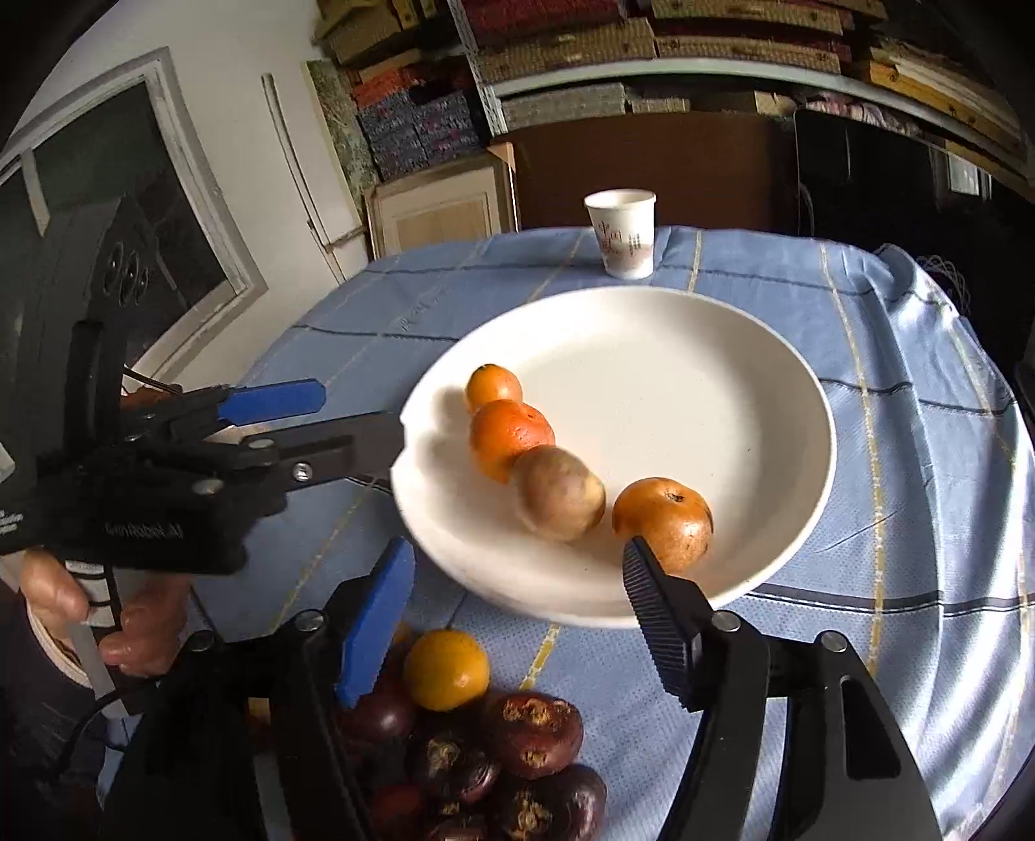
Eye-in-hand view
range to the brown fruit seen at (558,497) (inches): 6.6
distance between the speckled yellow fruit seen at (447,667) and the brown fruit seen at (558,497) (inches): 3.3
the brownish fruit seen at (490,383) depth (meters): 0.236
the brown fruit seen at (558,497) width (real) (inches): 1.8
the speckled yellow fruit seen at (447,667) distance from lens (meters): 0.137
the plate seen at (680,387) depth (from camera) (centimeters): 24.7
